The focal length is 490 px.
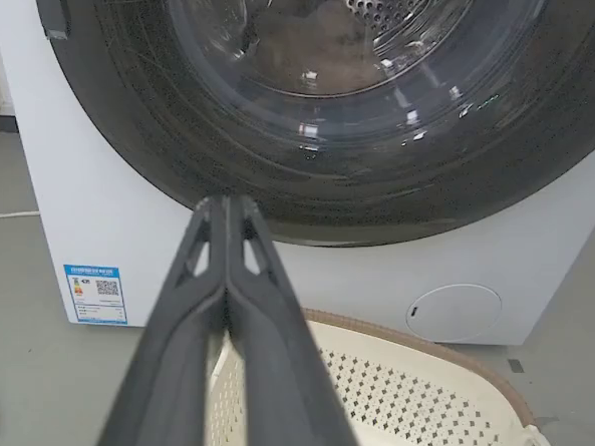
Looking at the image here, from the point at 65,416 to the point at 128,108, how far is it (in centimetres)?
39.9

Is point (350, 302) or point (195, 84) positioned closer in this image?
point (195, 84)

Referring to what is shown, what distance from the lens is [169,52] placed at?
1.354ft

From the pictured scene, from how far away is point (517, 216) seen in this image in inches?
21.92

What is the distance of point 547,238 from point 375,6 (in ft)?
1.063

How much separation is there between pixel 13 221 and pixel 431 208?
0.732m

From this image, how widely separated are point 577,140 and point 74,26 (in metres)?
0.418

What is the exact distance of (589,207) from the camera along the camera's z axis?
0.553 meters

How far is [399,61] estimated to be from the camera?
46.3cm

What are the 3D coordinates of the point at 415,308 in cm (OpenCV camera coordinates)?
(14.5, 10.6, 65.0)

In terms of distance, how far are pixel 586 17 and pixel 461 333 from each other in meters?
0.428

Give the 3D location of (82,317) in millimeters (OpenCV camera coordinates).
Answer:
(-288, 128, 640)

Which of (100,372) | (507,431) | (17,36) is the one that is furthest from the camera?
(100,372)

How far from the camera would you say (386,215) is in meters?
0.475

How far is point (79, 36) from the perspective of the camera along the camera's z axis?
36.9 centimetres

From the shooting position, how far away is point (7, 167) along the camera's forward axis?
0.958 metres

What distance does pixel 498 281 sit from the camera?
0.622 metres

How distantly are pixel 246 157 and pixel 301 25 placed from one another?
0.437ft

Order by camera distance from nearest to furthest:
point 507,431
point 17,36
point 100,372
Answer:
point 17,36 → point 507,431 → point 100,372

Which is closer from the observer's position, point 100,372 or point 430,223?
point 430,223

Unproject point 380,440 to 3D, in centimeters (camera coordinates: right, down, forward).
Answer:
(9.3, 25.1, 60.5)

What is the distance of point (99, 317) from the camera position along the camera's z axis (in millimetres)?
641
